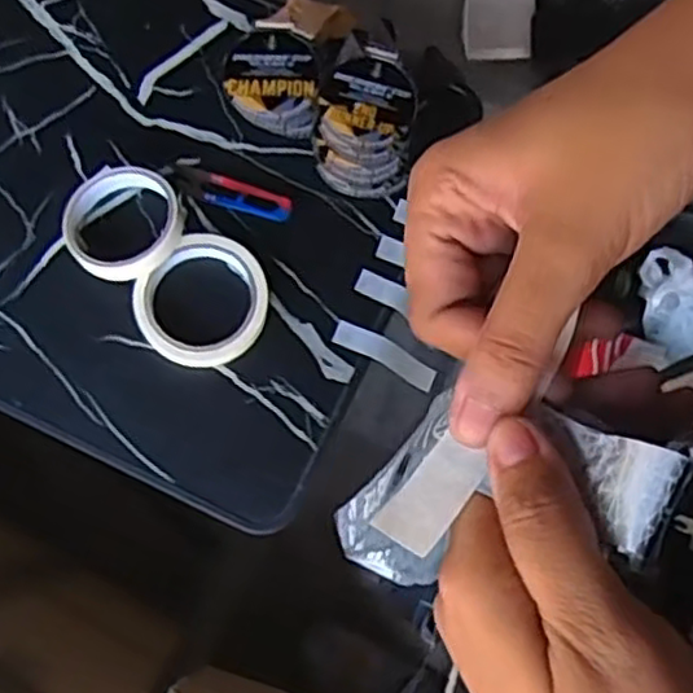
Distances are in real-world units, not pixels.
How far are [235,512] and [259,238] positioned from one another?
206 millimetres

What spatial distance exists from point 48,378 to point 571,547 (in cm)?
49.0

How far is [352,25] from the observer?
0.68 m

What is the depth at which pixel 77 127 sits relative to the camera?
25.44 inches

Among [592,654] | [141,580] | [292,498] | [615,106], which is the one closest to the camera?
[592,654]

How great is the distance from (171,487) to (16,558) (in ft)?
1.73

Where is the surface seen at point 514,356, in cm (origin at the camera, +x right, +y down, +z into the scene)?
(4.2, 0.3, 20.9)

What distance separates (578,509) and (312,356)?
43.3cm

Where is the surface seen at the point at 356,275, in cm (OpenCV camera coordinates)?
(0.8, -5.5, 63.8)

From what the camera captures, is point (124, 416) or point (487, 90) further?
point (487, 90)

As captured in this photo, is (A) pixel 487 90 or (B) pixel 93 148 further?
(A) pixel 487 90

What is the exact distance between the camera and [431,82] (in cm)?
67.0

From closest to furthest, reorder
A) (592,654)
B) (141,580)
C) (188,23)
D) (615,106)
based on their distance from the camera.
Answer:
(592,654) → (615,106) → (188,23) → (141,580)

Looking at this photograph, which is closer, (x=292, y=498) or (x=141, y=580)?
(x=292, y=498)

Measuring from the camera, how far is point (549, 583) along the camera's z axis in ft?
0.61

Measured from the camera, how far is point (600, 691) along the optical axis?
0.18 m

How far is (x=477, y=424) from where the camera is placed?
0.22m

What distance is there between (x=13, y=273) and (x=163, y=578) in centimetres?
66.8

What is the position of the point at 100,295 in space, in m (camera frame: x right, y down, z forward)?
(-0.184, -0.038, 0.616)

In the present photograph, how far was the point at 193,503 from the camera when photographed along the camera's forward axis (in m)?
0.59

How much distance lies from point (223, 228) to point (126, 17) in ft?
0.66

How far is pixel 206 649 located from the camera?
3.774 ft

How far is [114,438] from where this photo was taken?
0.59 meters
